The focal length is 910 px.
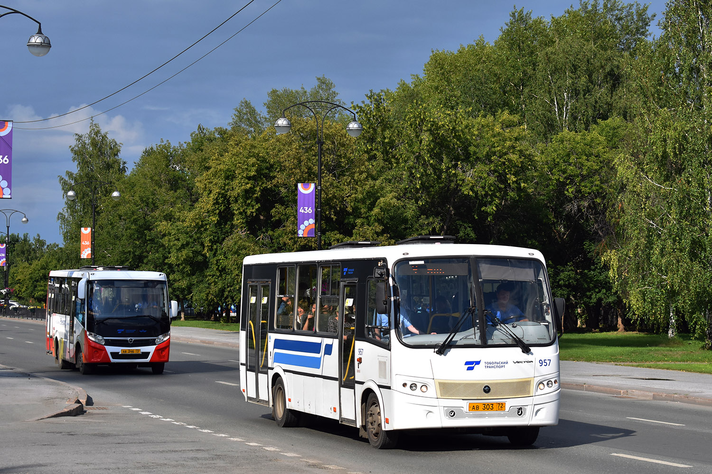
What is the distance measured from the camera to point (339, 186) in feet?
154

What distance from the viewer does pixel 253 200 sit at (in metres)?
48.5

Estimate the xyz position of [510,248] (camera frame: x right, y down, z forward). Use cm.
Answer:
(209, 15, 1223)

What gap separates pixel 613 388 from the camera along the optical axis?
69.4 feet

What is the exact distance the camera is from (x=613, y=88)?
6462cm

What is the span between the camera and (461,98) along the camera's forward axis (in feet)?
230

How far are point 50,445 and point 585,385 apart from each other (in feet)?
46.1

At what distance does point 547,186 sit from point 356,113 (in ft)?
44.0

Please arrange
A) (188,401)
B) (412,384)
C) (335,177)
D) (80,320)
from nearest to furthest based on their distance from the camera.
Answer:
1. (412,384)
2. (188,401)
3. (80,320)
4. (335,177)

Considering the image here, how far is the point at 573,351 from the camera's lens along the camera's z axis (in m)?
35.8

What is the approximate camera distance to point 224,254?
5384 centimetres

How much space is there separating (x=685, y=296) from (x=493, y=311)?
83.8ft

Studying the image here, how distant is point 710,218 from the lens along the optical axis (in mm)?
33594

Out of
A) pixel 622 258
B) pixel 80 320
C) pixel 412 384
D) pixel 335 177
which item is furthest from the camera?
pixel 335 177

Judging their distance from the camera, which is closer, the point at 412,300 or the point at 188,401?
the point at 412,300

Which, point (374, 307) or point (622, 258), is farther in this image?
point (622, 258)

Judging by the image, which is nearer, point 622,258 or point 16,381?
point 16,381

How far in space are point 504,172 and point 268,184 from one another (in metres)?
13.6

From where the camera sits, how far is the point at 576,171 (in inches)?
2283

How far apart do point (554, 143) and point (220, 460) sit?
5108 cm

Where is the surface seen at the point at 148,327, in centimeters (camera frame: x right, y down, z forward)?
(-579, 254, 2533)

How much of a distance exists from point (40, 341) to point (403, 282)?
3773 cm

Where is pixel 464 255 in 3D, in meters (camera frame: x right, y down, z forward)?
(1.43, 0.24, 11.94)
